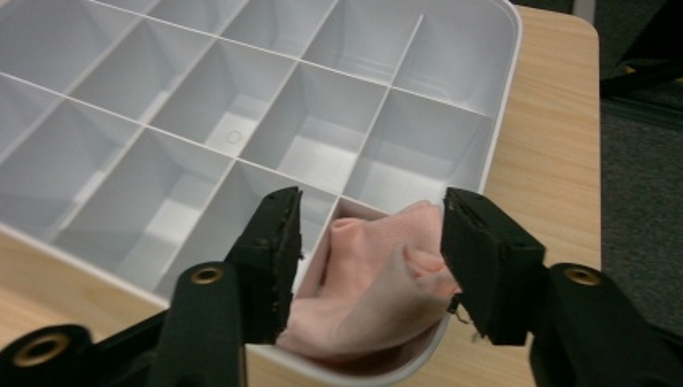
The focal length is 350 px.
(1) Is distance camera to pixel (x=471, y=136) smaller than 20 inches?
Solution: Yes
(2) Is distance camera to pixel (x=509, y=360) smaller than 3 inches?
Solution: No
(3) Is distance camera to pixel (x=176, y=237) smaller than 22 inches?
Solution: Yes
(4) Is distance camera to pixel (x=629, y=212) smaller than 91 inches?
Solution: Yes
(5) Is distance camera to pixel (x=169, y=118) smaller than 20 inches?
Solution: Yes
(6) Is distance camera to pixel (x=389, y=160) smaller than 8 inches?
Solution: No
